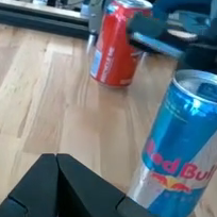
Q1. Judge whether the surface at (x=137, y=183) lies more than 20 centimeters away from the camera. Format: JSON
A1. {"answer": true}

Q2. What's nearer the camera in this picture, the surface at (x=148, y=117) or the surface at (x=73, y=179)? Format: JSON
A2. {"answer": "surface at (x=73, y=179)"}

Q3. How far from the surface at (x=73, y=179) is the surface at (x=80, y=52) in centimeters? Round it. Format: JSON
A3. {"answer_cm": 55}

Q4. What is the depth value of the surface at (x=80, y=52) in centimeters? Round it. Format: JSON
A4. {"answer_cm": 62}

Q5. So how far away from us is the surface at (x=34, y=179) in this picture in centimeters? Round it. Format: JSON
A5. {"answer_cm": 8}

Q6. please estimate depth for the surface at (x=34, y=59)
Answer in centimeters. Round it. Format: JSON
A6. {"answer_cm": 55}

